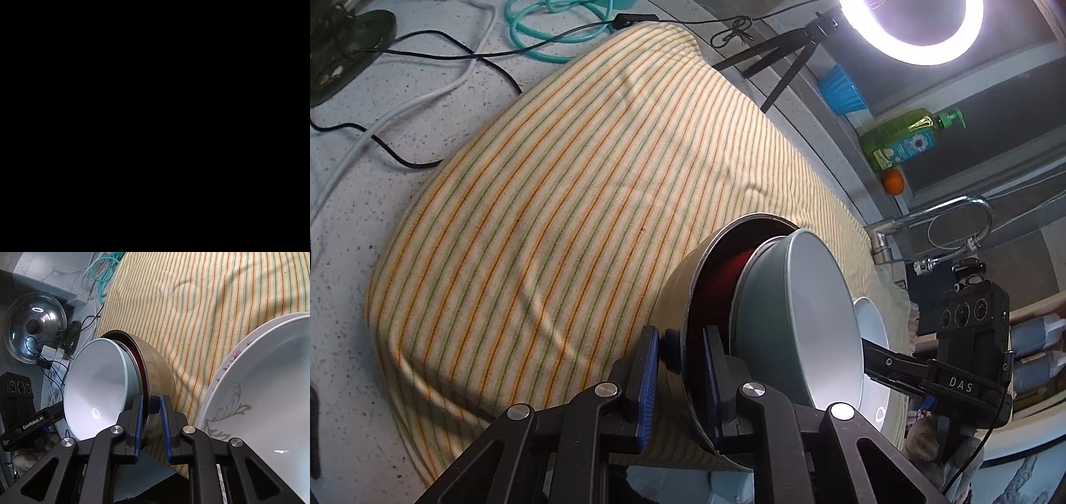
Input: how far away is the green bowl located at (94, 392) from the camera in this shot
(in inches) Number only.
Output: 6.3
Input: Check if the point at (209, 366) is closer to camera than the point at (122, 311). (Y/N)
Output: Y
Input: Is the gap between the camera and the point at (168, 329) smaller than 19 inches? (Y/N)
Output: Y
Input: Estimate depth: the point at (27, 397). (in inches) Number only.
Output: 8.2
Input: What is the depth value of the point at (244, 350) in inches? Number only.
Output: 3.8
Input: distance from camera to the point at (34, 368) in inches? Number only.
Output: 25.1
